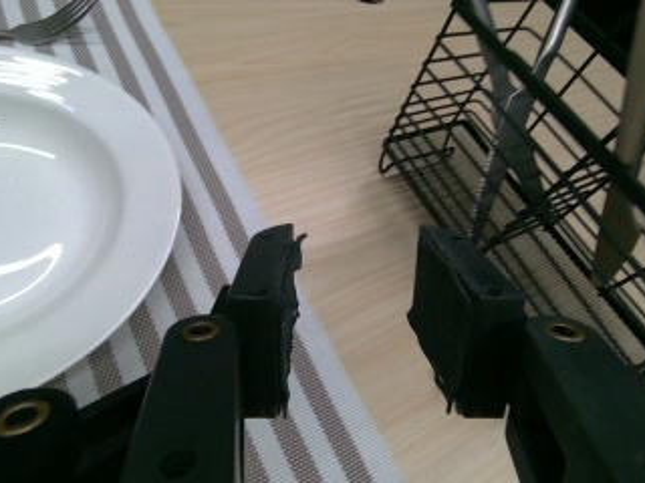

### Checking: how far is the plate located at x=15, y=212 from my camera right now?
roughly 23.4 cm

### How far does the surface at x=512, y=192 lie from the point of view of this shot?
roughly 32.7 cm

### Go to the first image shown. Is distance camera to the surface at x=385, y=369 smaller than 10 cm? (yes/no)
no

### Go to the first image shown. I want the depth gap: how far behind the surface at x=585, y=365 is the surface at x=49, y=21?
roughly 25.2 cm

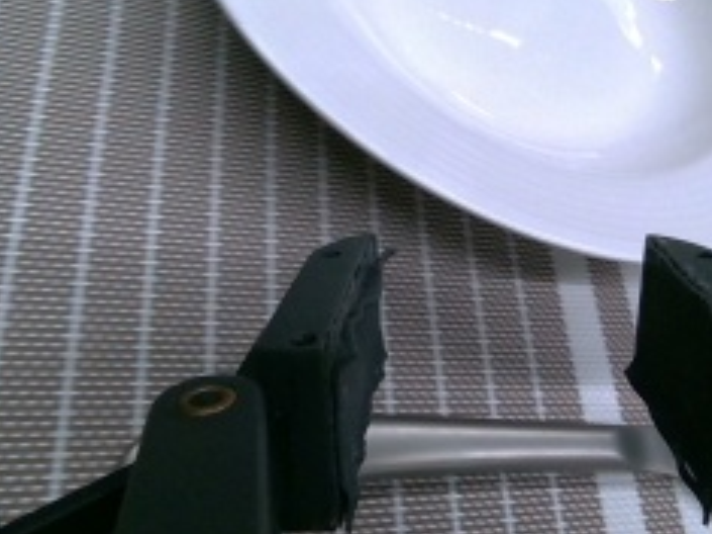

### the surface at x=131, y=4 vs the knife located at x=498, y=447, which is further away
the surface at x=131, y=4

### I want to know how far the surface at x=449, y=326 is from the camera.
roughly 16.0 cm

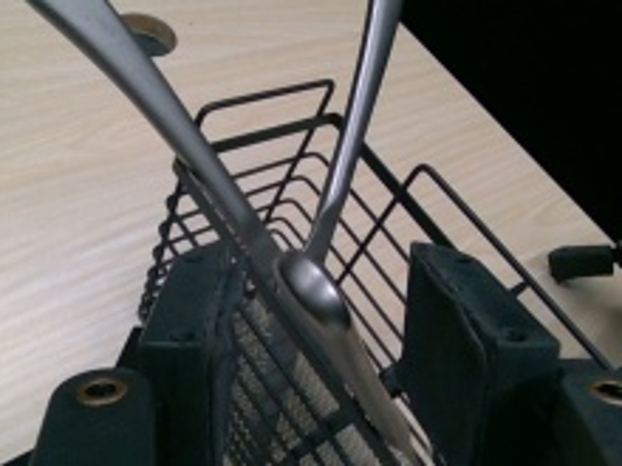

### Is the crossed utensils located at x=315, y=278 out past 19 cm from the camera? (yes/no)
no

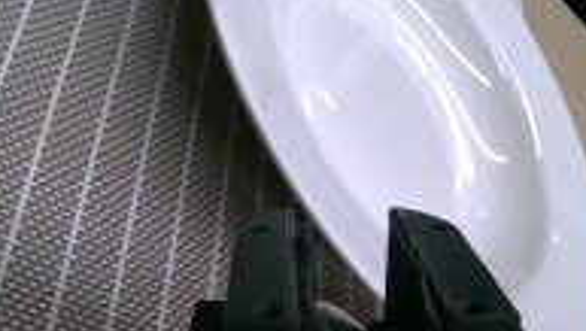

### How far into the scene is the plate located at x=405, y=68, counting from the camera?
roughly 27.8 cm

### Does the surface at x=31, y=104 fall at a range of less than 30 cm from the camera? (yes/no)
yes

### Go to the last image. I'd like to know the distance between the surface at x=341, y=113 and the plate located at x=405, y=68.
roughly 5.9 cm

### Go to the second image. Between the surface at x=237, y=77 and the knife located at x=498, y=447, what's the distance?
roughly 11.3 cm

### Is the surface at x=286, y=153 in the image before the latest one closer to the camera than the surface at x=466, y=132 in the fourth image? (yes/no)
no

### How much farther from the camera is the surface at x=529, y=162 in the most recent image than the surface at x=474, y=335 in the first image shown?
20.7 cm

